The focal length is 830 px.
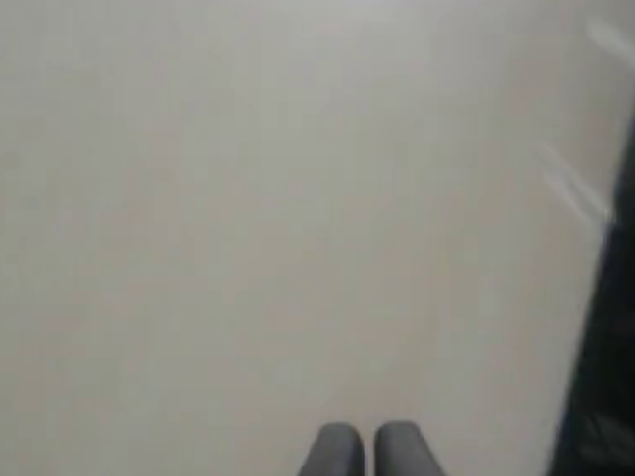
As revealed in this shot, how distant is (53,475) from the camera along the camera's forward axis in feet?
0.933

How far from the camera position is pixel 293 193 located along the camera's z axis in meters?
0.365

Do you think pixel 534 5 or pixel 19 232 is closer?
pixel 19 232

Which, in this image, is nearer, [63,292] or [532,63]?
[63,292]

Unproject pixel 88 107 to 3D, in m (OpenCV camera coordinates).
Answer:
(-0.091, -0.052, 0.341)

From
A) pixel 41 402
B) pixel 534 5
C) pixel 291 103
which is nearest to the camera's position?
pixel 41 402

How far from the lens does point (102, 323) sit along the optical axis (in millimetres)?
310

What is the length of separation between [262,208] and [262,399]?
8.2cm

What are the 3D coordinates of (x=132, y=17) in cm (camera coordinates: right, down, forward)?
(-7.9, -9.4, 36.6)

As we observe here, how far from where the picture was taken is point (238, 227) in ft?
1.143

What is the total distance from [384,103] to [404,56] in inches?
1.32

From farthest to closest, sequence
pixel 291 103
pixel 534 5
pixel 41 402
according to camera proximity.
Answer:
pixel 534 5 > pixel 291 103 > pixel 41 402

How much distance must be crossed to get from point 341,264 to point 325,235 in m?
0.015

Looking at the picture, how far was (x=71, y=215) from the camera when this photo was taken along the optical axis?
0.321m

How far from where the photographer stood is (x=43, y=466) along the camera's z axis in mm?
284

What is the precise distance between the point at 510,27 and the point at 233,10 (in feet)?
0.538

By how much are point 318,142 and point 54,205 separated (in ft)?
0.394

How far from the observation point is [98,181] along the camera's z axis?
331mm

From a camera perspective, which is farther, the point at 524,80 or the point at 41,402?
the point at 524,80

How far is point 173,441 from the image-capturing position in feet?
0.998

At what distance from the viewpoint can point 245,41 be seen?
386 millimetres

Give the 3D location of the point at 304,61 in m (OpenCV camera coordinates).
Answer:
(-0.006, -0.083, 0.395)

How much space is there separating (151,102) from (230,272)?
0.261 ft
